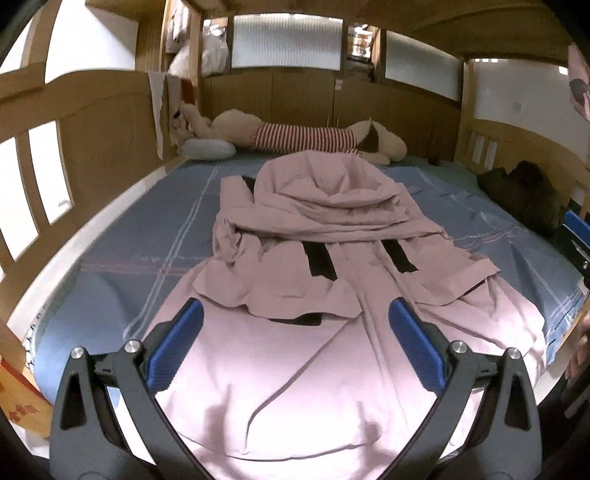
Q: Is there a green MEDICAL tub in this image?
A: no
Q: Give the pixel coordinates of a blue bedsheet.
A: column 147, row 229
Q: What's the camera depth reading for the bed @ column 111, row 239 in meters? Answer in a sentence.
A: The bed @ column 111, row 239 sits about 0.426 meters away.
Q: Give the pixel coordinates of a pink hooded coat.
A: column 313, row 266
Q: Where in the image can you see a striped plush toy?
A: column 295, row 138
